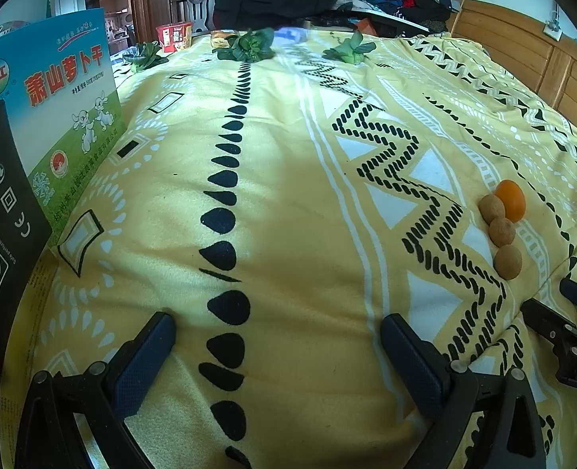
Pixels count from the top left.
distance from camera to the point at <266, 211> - 12.3 cm.
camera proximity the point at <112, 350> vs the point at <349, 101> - The point at <112, 350>.
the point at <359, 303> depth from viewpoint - 9.4 cm.
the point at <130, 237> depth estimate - 10.2 cm.
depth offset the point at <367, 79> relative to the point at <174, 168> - 19.2 cm.
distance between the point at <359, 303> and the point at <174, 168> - 13.2 cm.
